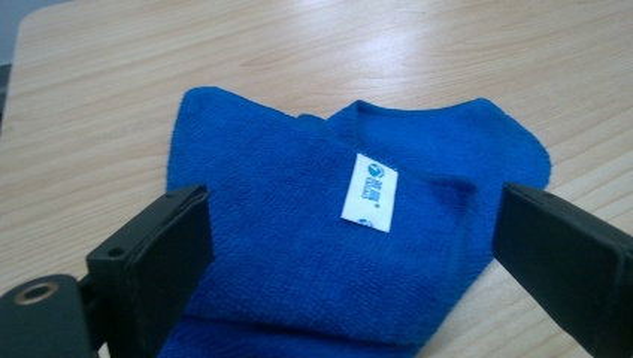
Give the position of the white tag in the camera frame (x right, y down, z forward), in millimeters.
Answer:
[24, 14, 155]
